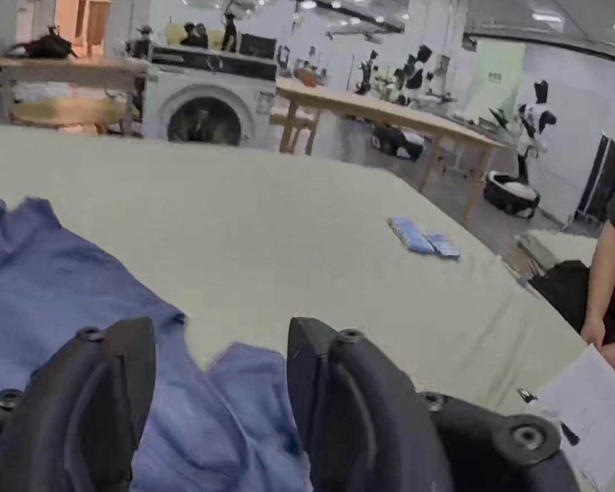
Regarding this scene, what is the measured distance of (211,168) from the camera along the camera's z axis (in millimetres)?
741

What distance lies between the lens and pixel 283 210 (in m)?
0.646

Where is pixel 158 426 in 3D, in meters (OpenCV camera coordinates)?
(-0.110, 0.158, 0.225)

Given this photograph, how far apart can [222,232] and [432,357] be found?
369 millimetres

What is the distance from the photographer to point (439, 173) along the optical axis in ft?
13.410

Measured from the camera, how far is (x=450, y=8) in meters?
5.078

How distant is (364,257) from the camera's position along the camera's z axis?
577 mm

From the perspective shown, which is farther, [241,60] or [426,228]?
[241,60]

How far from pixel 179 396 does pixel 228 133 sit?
135.6 cm

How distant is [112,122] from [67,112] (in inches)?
12.34

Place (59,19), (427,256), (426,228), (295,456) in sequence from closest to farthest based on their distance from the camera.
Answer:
(295,456) → (427,256) → (426,228) → (59,19)

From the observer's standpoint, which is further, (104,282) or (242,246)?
(242,246)

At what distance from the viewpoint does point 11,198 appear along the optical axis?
1.222ft

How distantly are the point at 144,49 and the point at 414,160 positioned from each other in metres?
3.620

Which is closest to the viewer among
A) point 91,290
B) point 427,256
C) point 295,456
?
point 295,456

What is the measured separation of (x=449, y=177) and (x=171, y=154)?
4104mm

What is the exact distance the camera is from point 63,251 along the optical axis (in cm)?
31.5

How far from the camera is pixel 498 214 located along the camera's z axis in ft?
10.756

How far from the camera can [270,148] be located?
148.8cm

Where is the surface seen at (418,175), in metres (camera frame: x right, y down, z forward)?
(1.398, -0.798, 3.790)

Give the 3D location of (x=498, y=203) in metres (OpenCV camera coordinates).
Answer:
(2.264, -0.369, 3.385)

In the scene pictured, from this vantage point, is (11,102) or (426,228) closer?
(426,228)

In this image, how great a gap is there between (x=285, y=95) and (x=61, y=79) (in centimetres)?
111.6
